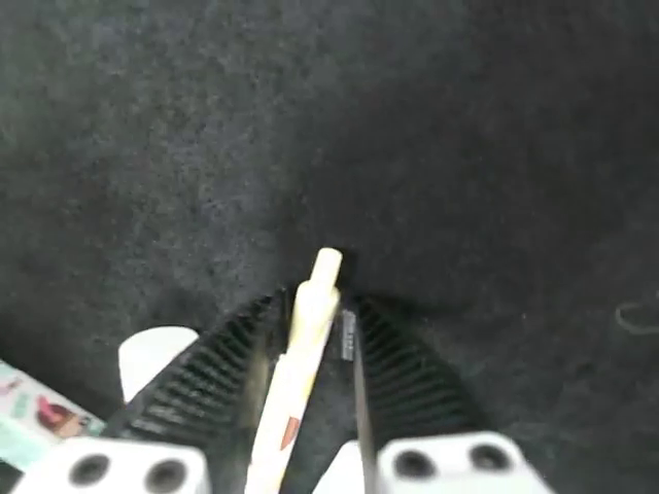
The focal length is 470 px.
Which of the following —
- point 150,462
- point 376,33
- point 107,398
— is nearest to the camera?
point 150,462

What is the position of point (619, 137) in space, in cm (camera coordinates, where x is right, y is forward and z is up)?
(6.0, 9.5, 2.1)

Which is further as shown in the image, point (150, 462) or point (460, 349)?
point (460, 349)

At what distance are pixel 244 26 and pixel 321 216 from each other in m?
0.046

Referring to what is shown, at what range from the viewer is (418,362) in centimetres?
9.8

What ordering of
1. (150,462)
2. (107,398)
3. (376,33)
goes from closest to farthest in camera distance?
(150,462) < (376,33) < (107,398)

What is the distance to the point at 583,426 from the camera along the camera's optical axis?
0.116m

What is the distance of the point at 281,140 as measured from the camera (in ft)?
0.363

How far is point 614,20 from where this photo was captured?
89 millimetres

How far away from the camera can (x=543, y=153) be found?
0.099 meters

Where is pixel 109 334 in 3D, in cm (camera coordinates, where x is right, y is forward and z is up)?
(-6.4, 14.0, -2.8)

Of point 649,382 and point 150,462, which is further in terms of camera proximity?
point 649,382

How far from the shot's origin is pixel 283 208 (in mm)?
116

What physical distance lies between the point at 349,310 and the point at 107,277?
71 millimetres

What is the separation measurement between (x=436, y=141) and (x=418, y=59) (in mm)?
18

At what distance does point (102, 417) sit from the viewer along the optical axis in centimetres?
15.1

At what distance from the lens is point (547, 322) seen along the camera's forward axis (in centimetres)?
11.0

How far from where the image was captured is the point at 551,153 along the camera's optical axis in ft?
0.324

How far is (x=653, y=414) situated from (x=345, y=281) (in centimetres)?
8.0

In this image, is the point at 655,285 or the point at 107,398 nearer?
the point at 655,285

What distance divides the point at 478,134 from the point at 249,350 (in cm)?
6.8

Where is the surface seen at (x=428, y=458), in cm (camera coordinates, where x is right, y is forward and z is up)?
(1.7, 7.6, -3.5)
